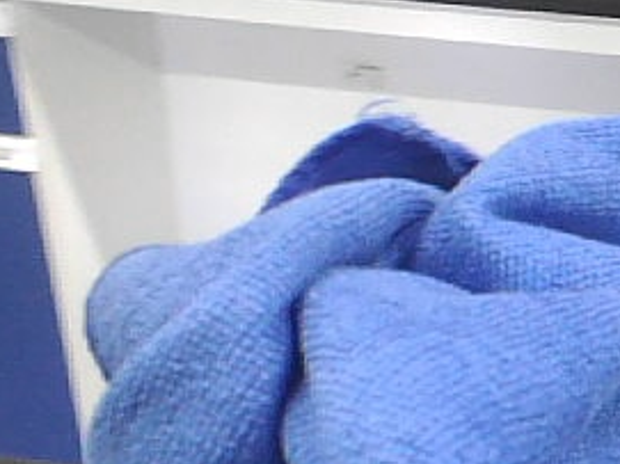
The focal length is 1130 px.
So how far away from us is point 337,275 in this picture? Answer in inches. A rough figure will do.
I'd estimate 5in.

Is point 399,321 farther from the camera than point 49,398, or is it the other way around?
The more distant is point 49,398.

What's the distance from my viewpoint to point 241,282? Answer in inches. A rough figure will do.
Depth: 4in.

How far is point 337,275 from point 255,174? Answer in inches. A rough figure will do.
It's about 58in.

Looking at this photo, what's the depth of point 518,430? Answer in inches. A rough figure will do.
It's 4in away.

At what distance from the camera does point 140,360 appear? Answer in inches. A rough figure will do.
That's 5in.

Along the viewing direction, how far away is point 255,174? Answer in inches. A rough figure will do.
I'd estimate 62in.

